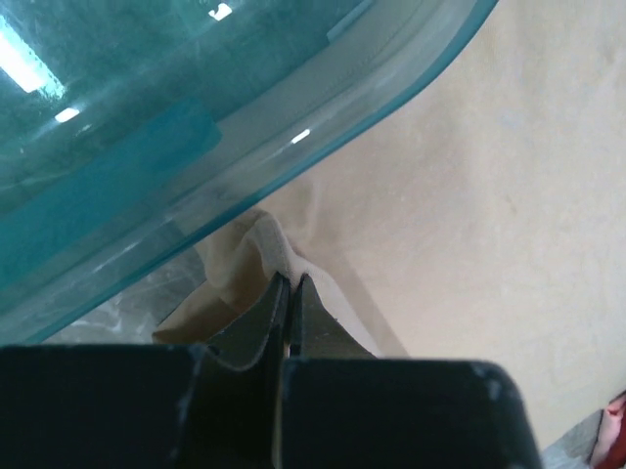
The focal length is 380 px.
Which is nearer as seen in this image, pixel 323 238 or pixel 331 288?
pixel 323 238

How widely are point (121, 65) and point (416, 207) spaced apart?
0.174 metres

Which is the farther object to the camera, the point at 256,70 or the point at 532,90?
the point at 532,90

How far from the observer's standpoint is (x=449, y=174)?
0.236 meters

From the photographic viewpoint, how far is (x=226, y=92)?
16.8 cm

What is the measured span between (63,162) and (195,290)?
9.2 centimetres

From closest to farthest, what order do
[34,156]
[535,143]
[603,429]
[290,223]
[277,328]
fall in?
[277,328] → [34,156] → [290,223] → [535,143] → [603,429]

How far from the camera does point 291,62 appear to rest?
0.561ft

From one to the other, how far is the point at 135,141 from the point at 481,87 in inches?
7.19

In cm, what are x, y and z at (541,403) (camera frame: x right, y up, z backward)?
(28.7, -20.8, -47.3)

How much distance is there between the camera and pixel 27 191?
16.0 cm

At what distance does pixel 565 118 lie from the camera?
246 mm

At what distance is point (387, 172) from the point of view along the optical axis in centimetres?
21.9

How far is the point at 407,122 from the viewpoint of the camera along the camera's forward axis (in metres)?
0.207

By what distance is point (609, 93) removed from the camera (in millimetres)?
248

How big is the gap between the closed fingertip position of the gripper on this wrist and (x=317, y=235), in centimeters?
7.8

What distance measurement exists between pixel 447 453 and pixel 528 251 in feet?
1.052

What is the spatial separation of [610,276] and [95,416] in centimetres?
46.2

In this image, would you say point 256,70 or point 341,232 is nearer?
point 256,70

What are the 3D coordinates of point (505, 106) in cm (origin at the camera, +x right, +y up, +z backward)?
(11.5, 7.7, -22.5)

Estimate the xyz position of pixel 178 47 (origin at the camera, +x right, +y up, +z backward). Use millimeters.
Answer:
(-53, 76, -153)

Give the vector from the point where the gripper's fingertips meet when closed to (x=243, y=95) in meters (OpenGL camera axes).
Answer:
(-0.025, 0.081, -0.022)

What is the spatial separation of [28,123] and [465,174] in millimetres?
227

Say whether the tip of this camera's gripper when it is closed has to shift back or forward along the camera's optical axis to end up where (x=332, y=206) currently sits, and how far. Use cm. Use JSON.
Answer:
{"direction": "forward", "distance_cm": 6.9}

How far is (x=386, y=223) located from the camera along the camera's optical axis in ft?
0.781

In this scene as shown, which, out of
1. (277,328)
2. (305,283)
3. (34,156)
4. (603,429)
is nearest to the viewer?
(277,328)

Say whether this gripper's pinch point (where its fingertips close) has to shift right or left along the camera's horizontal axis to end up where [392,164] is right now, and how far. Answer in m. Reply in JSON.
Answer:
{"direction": "right", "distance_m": 0.052}
